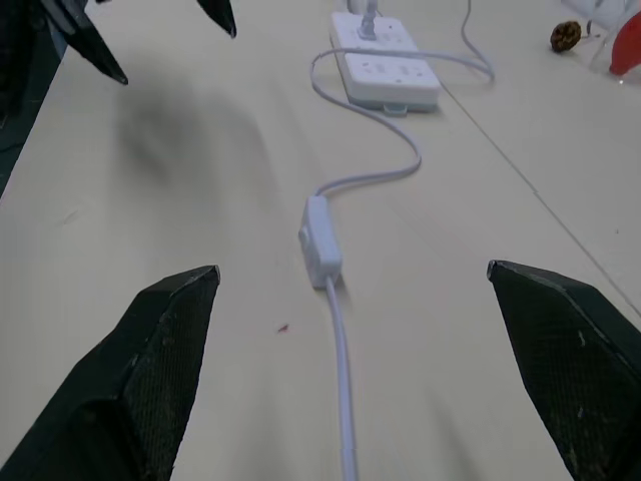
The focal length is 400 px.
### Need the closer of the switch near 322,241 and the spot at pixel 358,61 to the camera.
The switch near 322,241

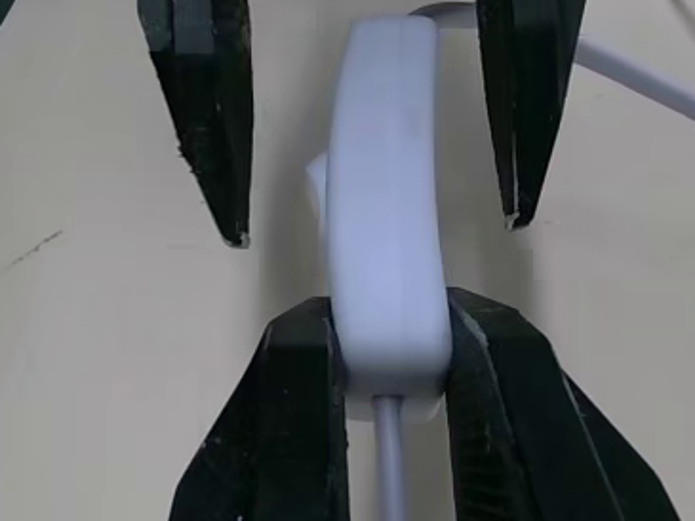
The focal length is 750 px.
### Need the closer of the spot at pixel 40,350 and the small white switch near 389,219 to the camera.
The small white switch near 389,219

